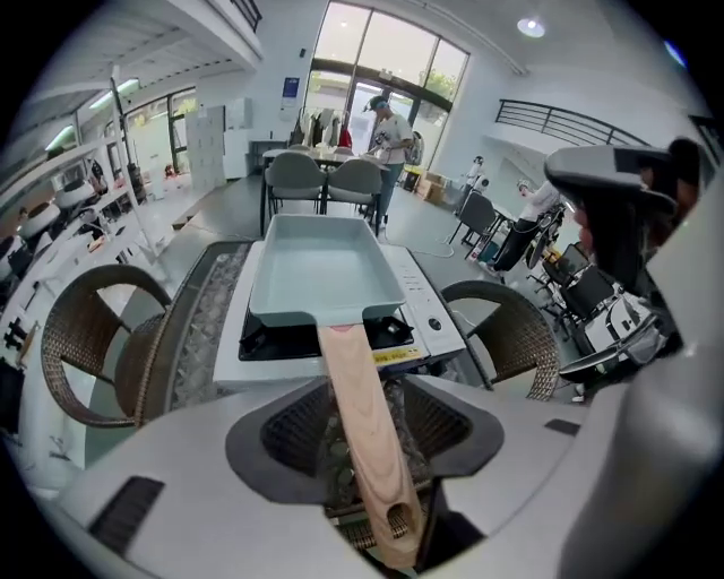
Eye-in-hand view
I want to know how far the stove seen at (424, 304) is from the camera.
27.4 cm
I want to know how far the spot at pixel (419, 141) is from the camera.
148.7 cm
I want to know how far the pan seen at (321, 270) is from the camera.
24.4 cm
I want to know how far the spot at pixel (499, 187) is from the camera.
396.1 cm
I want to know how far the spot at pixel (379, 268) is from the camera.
24.5 cm
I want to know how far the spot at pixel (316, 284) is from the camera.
22.5 cm
